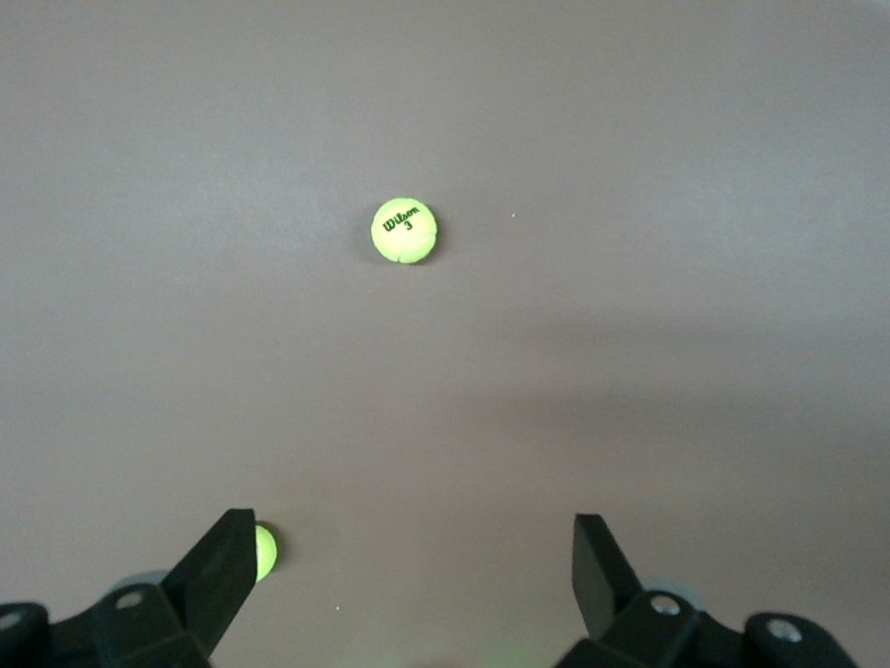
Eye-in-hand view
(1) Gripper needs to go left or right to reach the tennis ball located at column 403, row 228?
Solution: From what I can see, left.
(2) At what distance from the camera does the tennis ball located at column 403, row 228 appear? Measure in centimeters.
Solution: 54.7 cm from the camera.
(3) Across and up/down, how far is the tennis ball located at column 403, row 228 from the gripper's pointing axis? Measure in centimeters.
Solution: You'd move 3.6 cm left and 14.1 cm up.
